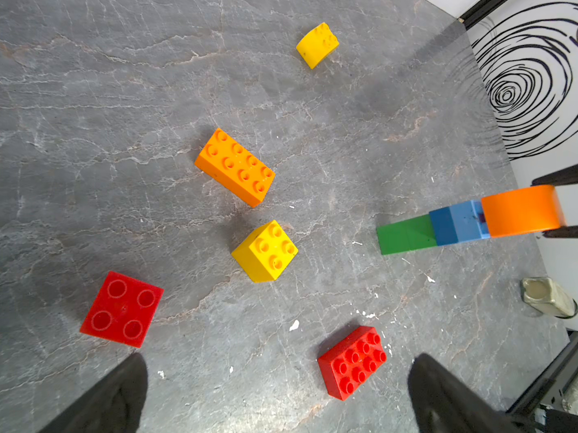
> distance from fingertips to the blue brick at (442, 219) (millimeters)?
218 mm.
> Please report the left/right offset of the green brick at (403, 236) from the gripper. (Unit: millimeters)
Right 135 mm.
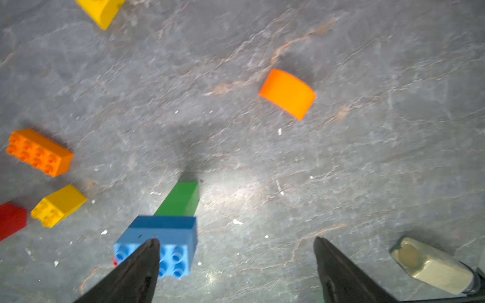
> distance from fingertips to the orange rounded brick at (283, 90) (millimeters)?
156 mm.
> Please report the left/right offset of the green column from the gripper. (Unit: millimeters)
Left 70 mm.
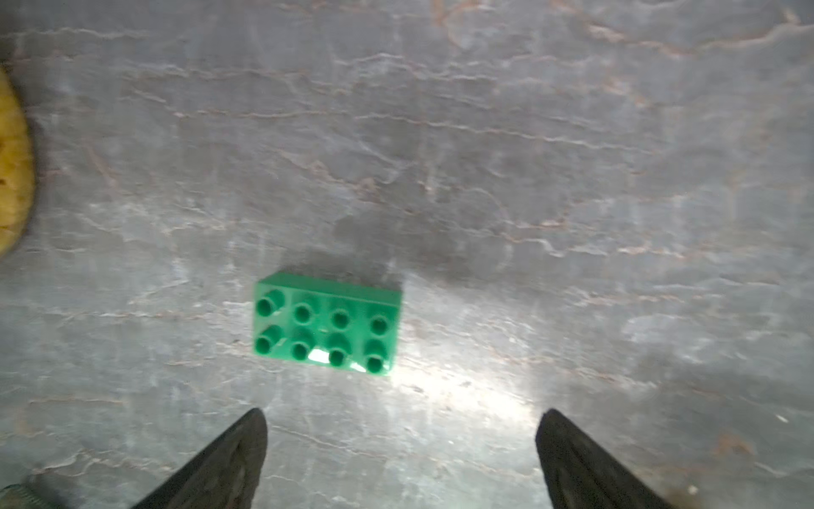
> distance from fingertips to the green brick (millimeters)?
49 mm.
